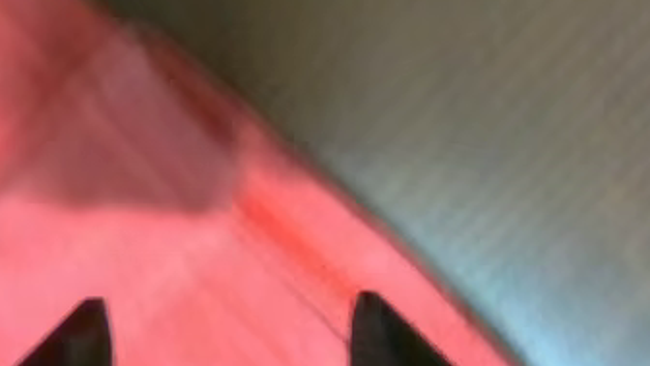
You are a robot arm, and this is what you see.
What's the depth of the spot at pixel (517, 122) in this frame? 145 mm
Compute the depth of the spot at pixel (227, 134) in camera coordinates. 139 mm
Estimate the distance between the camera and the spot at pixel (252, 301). 149 mm
